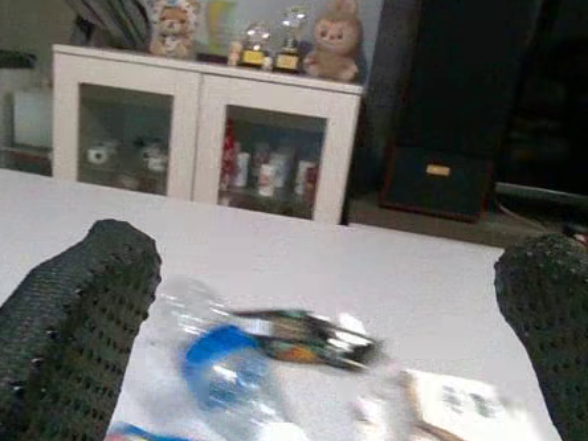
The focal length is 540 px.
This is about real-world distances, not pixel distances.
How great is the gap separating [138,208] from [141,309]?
2.072ft

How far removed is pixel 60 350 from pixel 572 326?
0.241ft

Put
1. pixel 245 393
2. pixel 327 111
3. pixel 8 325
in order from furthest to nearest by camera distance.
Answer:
pixel 327 111
pixel 245 393
pixel 8 325

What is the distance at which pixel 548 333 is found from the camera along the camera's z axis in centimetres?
8.8

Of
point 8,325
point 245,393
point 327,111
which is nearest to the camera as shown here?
point 8,325

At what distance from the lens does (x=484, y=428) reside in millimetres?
319

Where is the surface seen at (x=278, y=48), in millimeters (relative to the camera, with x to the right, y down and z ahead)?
(-39, -446, 1378)

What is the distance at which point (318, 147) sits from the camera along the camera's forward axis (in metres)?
1.200

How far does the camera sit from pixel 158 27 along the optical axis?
1358mm

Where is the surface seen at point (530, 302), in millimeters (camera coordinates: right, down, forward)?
(41, 14, 94)

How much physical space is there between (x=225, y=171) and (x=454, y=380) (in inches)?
37.13

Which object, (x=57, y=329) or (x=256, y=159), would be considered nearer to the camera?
(x=57, y=329)

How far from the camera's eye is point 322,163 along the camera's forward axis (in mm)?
1174

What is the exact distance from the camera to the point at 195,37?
1373 mm

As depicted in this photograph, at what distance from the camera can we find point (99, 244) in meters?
0.085

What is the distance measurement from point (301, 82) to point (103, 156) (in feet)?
1.691

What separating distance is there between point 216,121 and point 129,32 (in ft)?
1.511

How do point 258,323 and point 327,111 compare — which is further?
point 327,111

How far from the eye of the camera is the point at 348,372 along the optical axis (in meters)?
0.398

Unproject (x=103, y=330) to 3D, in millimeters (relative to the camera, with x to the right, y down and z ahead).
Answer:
(-28, 16, 78)

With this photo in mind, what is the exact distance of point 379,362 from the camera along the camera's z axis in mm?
416

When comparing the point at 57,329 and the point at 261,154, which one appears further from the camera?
the point at 261,154
